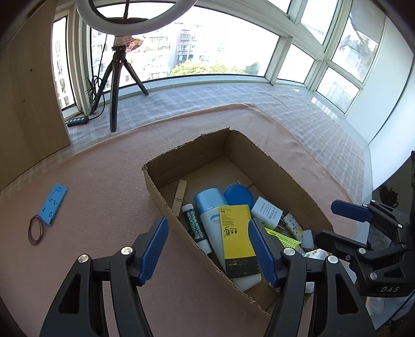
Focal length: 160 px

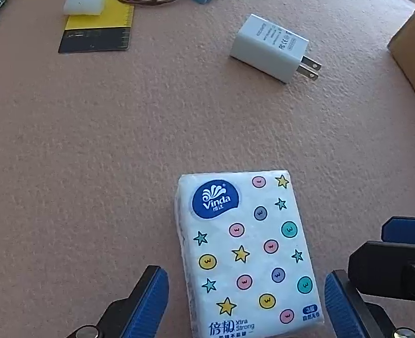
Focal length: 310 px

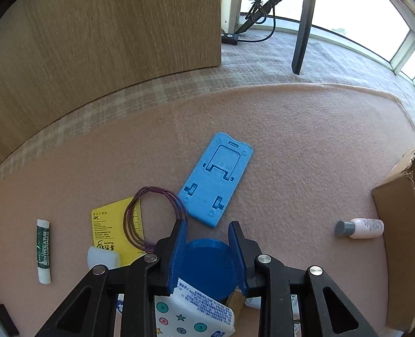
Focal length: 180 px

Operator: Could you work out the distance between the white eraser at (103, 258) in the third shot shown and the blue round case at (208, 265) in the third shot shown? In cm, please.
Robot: Approximately 8.2 cm.
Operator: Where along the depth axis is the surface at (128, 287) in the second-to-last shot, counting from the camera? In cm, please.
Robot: Approximately 13.3 cm.
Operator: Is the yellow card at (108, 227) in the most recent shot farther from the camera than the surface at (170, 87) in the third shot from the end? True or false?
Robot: False.
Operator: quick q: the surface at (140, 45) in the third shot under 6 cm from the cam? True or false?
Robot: False.
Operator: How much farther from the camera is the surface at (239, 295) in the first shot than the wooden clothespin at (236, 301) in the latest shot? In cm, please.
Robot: 2.3 cm.
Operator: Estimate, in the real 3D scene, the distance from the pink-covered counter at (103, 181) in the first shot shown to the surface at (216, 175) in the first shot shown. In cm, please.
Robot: Approximately 19.7 cm.
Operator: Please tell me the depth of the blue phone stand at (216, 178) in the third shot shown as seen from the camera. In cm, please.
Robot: Approximately 13.7 cm.
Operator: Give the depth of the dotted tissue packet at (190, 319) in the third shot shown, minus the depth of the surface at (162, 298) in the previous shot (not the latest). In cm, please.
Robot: -3.5 cm.
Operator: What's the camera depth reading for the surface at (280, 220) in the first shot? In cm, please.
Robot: Approximately 22.6 cm.
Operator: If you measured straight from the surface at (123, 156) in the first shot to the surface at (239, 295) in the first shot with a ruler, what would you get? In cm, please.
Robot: Approximately 28.3 cm.
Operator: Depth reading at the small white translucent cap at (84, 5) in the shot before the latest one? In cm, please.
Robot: Approximately 19.4 cm.
